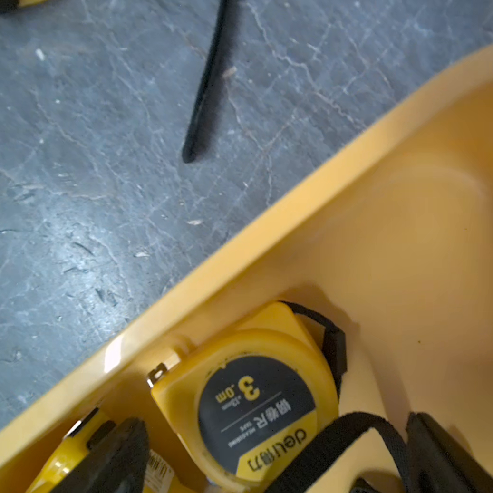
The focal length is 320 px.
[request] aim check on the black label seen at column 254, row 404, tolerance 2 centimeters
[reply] yes
